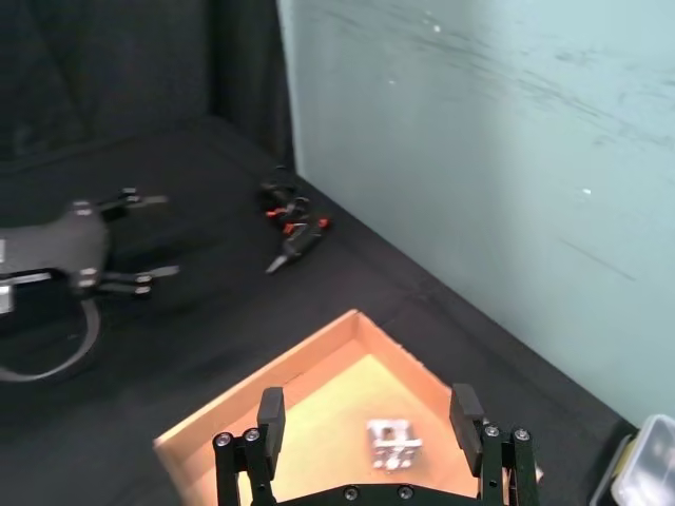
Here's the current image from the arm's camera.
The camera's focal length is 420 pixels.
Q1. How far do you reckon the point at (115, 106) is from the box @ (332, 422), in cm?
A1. 71.4

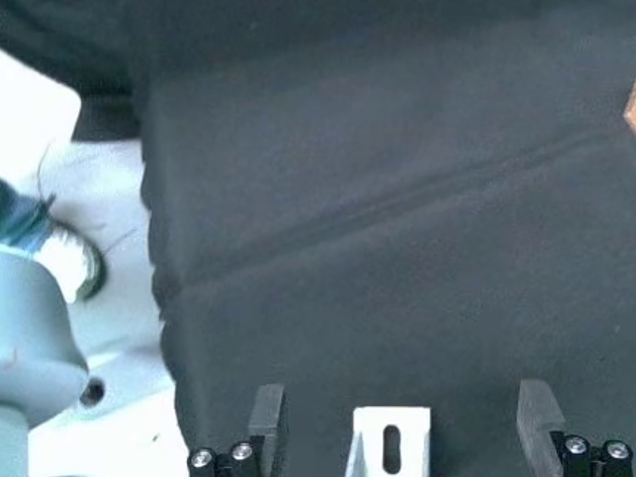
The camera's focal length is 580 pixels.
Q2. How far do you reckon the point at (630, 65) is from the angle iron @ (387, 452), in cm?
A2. 25.4

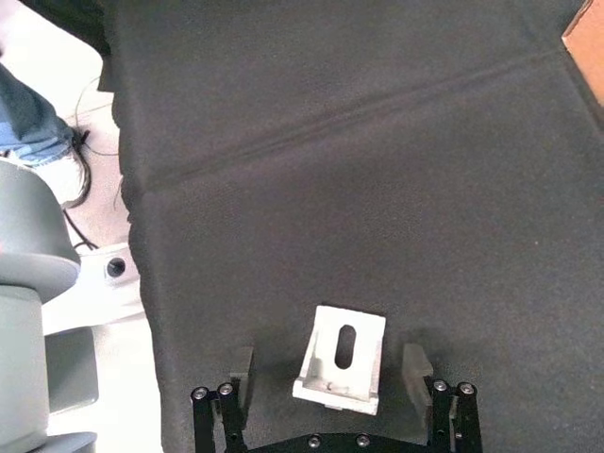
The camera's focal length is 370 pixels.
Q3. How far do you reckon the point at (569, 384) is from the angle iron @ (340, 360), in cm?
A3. 10.9

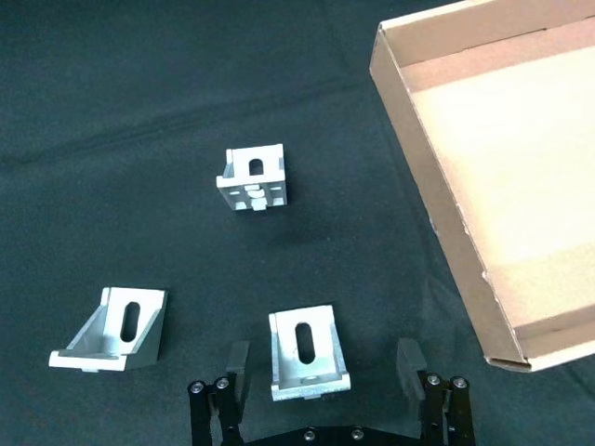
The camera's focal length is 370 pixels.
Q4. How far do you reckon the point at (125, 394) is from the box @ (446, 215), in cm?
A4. 20.0

